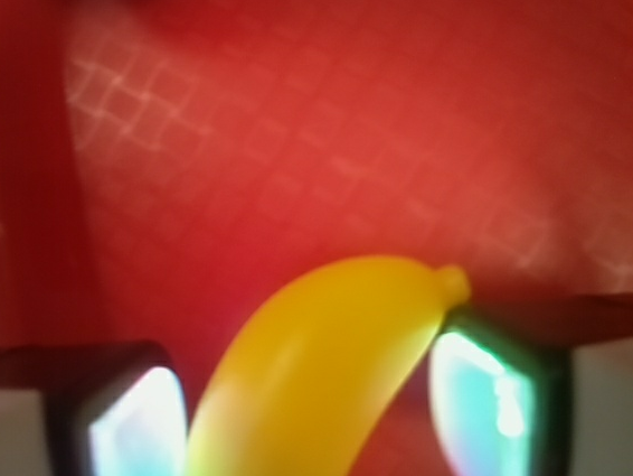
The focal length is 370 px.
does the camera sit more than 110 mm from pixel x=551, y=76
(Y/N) N
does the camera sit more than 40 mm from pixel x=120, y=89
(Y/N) Y
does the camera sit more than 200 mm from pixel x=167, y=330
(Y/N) N
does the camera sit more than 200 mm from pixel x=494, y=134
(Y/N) N
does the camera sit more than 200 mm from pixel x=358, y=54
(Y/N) N
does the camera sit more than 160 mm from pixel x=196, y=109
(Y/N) N
